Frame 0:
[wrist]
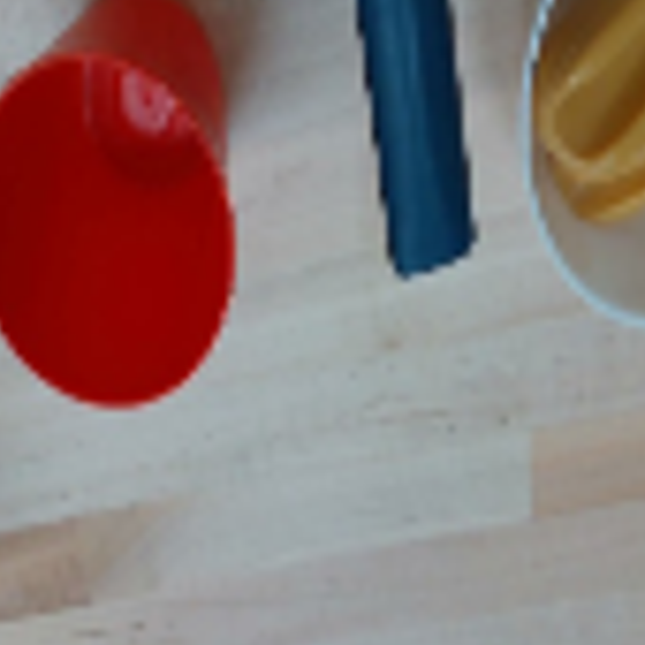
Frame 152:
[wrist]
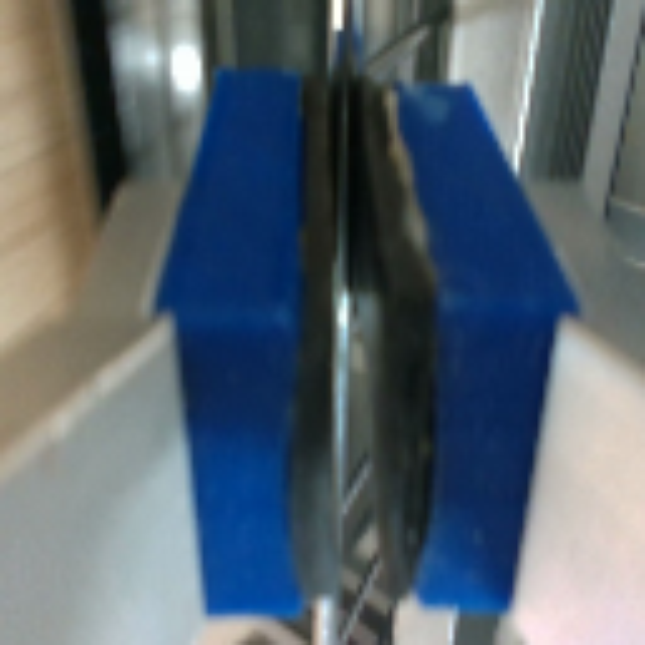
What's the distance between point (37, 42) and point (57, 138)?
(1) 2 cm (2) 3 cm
(1)
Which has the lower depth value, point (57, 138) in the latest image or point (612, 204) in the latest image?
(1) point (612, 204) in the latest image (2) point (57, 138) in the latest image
(2)
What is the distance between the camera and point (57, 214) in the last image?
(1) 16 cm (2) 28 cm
(1)
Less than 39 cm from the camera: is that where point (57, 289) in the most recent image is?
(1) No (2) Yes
(2)
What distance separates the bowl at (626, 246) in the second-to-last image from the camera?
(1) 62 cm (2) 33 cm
(2)
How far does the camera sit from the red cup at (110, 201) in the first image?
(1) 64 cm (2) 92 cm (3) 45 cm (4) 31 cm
(4)
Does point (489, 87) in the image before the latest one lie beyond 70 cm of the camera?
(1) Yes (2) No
(2)
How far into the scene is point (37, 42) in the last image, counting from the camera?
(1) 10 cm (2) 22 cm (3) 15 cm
(3)
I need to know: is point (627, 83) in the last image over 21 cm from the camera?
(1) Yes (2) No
(1)
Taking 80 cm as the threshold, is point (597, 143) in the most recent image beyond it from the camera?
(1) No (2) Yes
(1)
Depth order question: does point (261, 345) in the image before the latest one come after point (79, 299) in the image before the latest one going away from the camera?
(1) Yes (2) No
(1)
